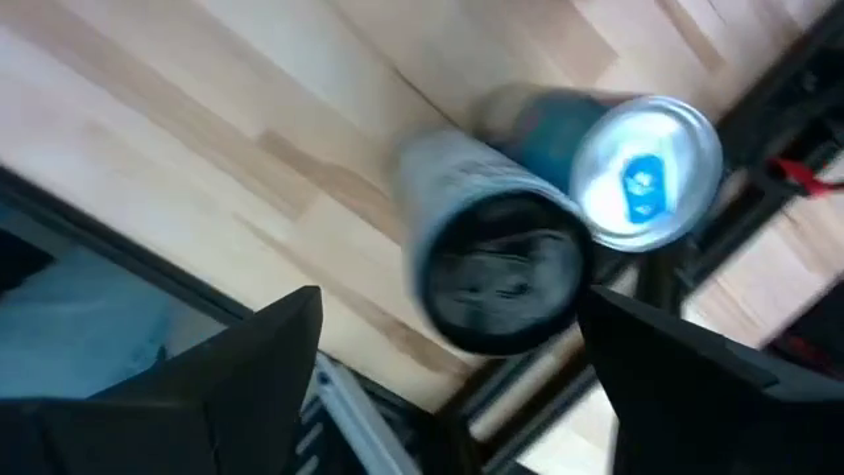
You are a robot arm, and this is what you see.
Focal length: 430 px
Prompt: As the image shows it, is the tall can seen at column 496, row 248 left or right of the silver can seen at column 649, row 157?
(1) right
(2) left
Response: 2

Prompt: With respect to the silver can seen at column 649, row 157, does the tall can seen at column 496, row 248 appear down or up in the frame?
(1) down
(2) up
Response: 1

